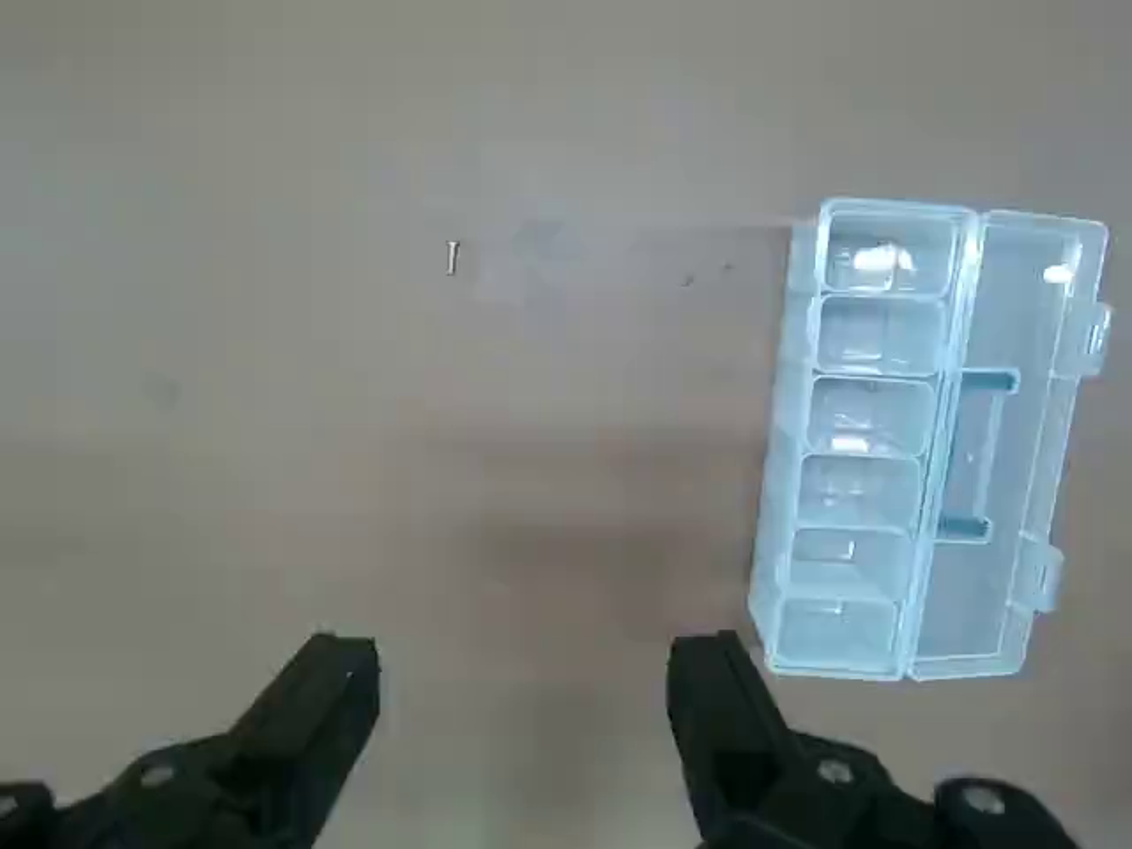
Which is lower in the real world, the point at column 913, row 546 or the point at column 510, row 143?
The point at column 510, row 143.
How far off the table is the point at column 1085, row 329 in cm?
6.0 cm.
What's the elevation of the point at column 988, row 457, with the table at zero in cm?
4.9 cm.
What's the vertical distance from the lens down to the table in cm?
58.8 cm.
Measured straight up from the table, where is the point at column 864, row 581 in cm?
3.9 cm.
